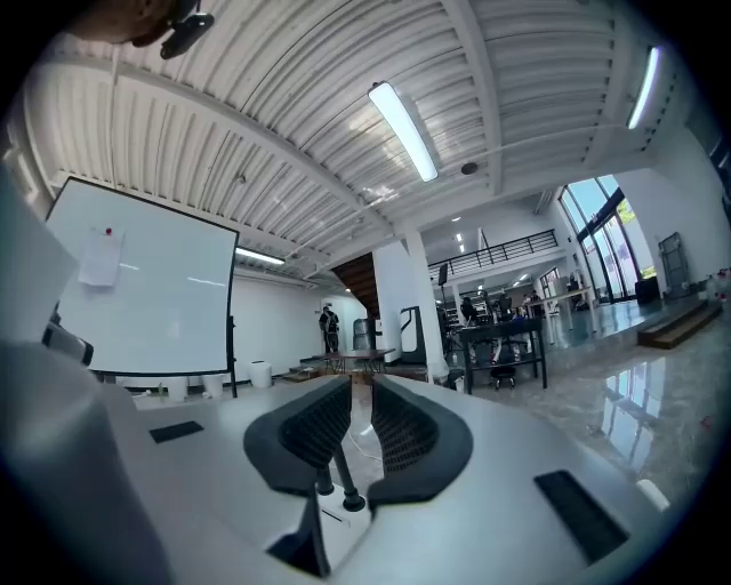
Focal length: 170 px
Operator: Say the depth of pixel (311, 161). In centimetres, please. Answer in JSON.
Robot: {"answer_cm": 157}
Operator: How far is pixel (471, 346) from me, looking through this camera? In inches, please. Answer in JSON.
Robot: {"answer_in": 82}
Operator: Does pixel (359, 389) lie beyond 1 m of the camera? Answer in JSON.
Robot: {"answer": true}
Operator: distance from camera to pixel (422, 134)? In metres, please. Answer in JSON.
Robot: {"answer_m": 1.40}
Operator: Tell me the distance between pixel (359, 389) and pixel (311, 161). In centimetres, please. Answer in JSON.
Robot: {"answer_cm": 318}
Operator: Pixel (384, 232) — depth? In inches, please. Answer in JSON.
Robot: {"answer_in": 118}
